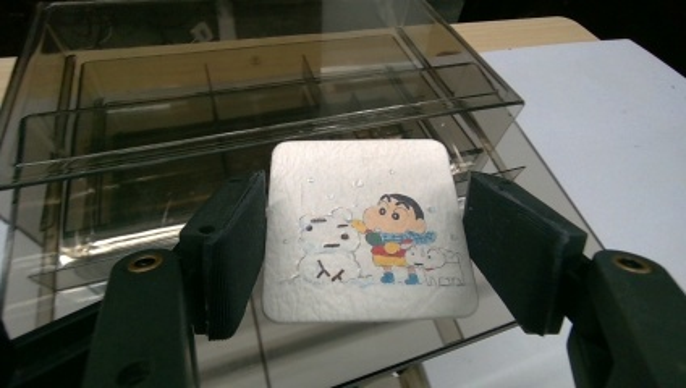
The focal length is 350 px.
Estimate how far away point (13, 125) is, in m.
0.139
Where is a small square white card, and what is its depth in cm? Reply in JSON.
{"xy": [368, 262], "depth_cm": 8.8}
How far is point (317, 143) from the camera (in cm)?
10.3
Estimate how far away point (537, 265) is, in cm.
7.2
